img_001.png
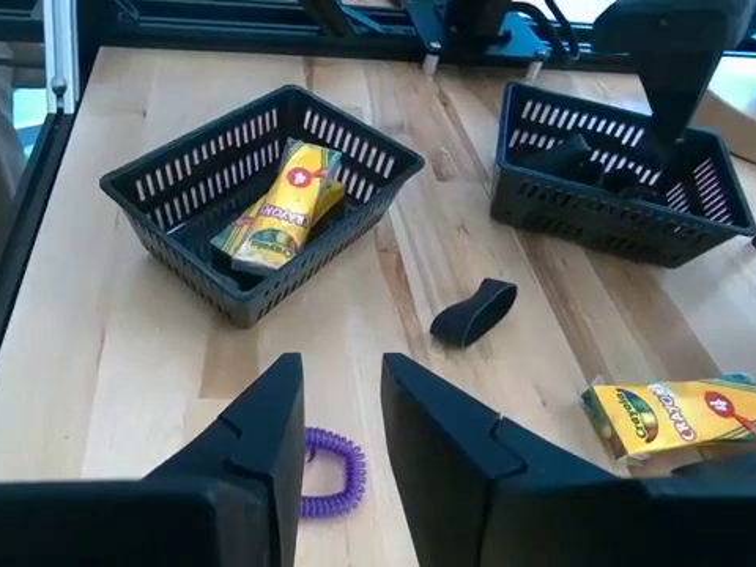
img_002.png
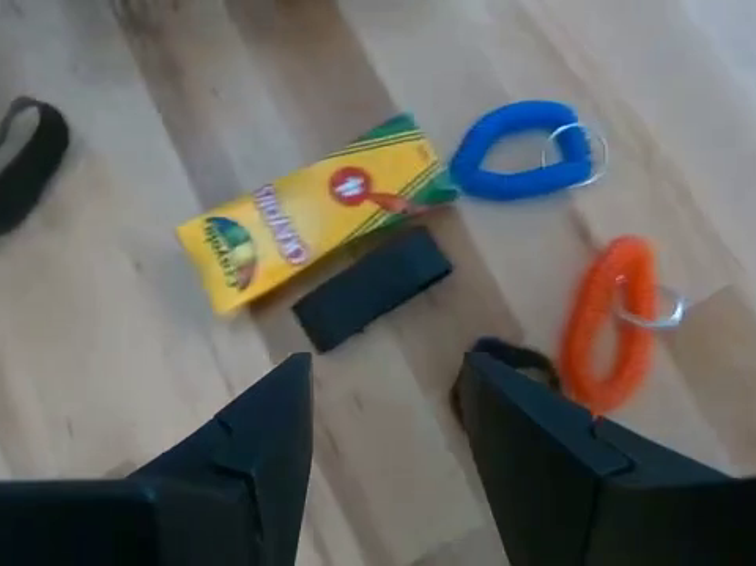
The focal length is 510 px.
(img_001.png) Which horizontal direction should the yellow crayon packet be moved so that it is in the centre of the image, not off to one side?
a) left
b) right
a
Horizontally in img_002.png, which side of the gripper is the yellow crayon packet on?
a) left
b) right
a
